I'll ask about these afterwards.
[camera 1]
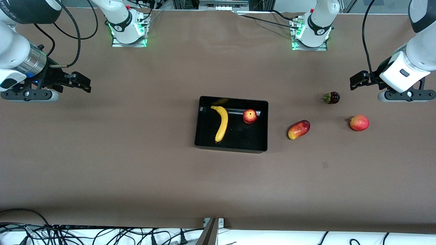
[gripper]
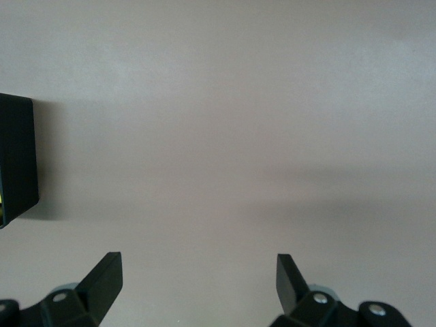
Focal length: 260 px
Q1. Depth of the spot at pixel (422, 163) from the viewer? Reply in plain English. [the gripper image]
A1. The spot at pixel (422, 163) sits about 21.0 inches away.

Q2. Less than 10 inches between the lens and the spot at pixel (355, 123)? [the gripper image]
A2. no

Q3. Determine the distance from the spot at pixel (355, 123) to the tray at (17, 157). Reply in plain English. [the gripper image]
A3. Straight line: 25.4 inches.

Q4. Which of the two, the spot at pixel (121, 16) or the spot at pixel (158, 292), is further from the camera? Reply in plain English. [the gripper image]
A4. I think the spot at pixel (158, 292).

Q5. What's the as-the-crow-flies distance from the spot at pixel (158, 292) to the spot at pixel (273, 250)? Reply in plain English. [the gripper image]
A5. Somewhere around 10.9 inches.

